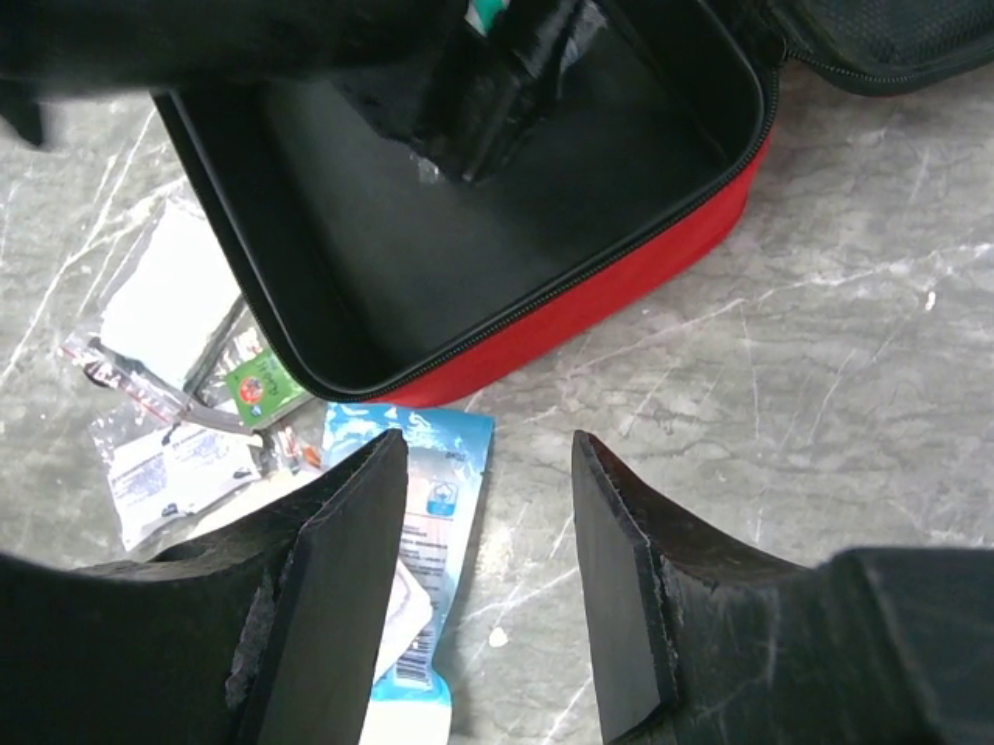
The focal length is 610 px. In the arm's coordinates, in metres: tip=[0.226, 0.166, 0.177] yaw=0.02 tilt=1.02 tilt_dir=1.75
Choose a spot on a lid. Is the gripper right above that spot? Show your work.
Lid: pixel (875, 47)
Going straight down, the gripper lands at: (586, 445)
Gap right in the image: about 0.118 m
Gap up in the image: about 0.140 m
Image right, in the arm's axes = (cos(yaw), sin(yaw)) = (cos(0.02), sin(0.02)) = (1.000, 0.020)
Image up, in the arm's axes = (-sin(yaw), cos(yaw)) = (-0.020, 1.000)
Move = gap right * image right + gap up * image up = 0.118 * (1.000, 0.020) + 0.140 * (-0.020, 1.000) = (0.115, 0.142) m
Goal = tip + move = (0.226, 0.166) + (0.115, 0.142) = (0.341, 0.308) m
Length of the move = sqrt(0.115^2 + 0.142^2) = 0.183 m
Lined up (within 0.02 m)? 0.183 >= 0.02, so no
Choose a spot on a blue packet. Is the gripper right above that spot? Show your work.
Blue packet: pixel (409, 710)
Going straight down, the gripper lands at: (586, 445)
Gap right in the image: about -0.088 m
Gap up in the image: about -0.131 m
Image right, in the arm's axes = (cos(yaw), sin(yaw)) = (cos(0.02), sin(0.02)) = (1.000, 0.020)
Image up, in the arm's axes = (-sin(yaw), cos(yaw)) = (-0.020, 1.000)
Move = gap right * image right + gap up * image up = -0.088 * (1.000, 0.020) + (-0.131) * (-0.020, 1.000) = (-0.085, -0.133) m
Goal = tip + move = (0.226, 0.166) + (-0.085, -0.133) = (0.141, 0.033) m
Length of the move = sqrt((-0.085)^2 + (-0.133)^2) = 0.158 m
Lined up (within 0.02 m)? 0.158 >= 0.02, so no
